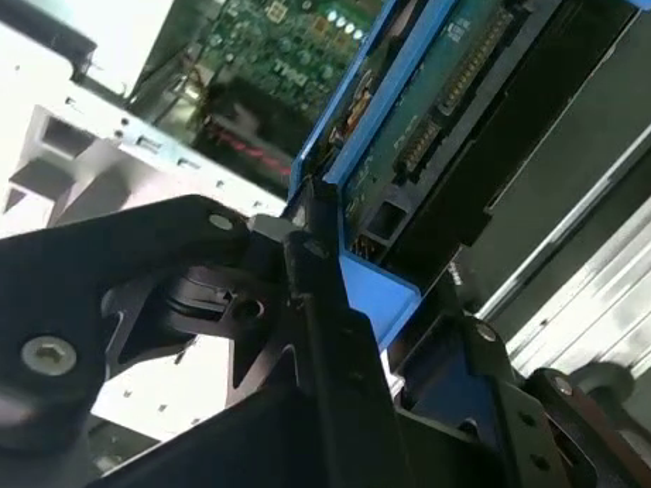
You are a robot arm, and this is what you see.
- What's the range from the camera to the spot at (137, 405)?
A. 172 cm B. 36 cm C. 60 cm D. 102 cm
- C. 60 cm
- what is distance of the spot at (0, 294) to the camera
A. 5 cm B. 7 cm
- B. 7 cm
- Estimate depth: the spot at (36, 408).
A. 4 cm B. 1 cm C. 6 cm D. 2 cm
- C. 6 cm
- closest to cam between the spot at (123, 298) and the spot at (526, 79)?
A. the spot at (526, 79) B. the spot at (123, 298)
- B. the spot at (123, 298)
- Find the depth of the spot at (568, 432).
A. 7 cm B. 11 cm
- B. 11 cm
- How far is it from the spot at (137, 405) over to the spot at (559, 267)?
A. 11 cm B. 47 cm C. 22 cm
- B. 47 cm
